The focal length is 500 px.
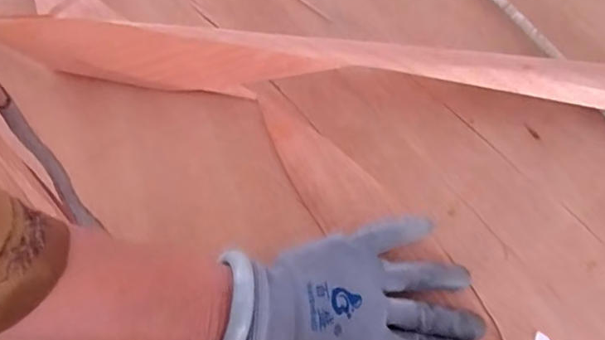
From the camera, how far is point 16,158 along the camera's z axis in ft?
1.218

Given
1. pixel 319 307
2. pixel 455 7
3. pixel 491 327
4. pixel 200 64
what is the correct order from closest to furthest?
pixel 319 307
pixel 491 327
pixel 200 64
pixel 455 7

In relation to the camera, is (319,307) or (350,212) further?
(350,212)

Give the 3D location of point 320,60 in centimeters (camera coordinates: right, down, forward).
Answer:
(1.4, -8.8, 40.0)

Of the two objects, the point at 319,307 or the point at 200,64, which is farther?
the point at 200,64

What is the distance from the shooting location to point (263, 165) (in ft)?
1.278

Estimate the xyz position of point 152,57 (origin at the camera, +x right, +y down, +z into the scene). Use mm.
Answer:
(-116, -87, 384)

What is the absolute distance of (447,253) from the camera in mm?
371

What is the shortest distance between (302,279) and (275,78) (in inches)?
6.66

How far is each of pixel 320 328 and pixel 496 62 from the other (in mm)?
245

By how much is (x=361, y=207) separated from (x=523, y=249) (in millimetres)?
124

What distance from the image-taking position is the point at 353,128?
40.6 centimetres

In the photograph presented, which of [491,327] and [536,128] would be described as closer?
[491,327]

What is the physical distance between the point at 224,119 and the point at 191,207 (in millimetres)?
76

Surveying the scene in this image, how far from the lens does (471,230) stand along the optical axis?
14.93 inches

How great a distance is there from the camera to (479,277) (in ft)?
1.207

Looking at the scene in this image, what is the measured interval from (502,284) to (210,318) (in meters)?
0.212

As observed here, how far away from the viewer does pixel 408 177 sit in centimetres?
39.2

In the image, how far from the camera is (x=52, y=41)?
37.7cm

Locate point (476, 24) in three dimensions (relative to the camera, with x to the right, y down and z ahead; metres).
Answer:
(0.154, -0.128, 0.438)

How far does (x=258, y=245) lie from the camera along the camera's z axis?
358 millimetres

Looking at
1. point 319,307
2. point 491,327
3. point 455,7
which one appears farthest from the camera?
point 455,7

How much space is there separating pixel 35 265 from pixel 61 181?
0.156 meters
